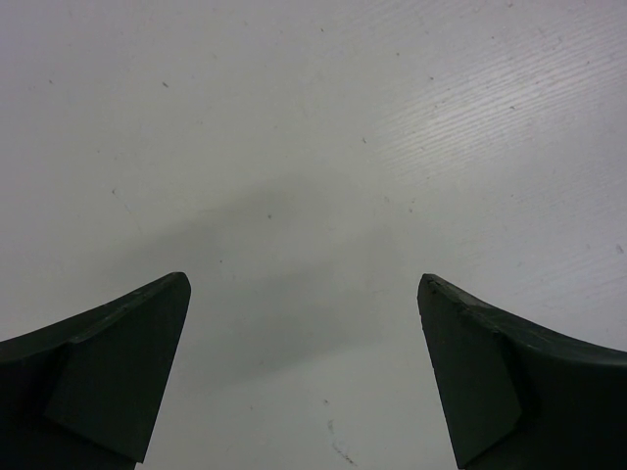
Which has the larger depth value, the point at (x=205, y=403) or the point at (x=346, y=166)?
point at (x=205, y=403)
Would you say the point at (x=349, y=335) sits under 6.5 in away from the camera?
no
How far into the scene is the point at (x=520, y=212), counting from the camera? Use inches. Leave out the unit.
10.3
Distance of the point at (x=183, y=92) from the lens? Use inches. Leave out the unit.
10.7
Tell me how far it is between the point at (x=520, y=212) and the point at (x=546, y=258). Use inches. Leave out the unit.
1.5
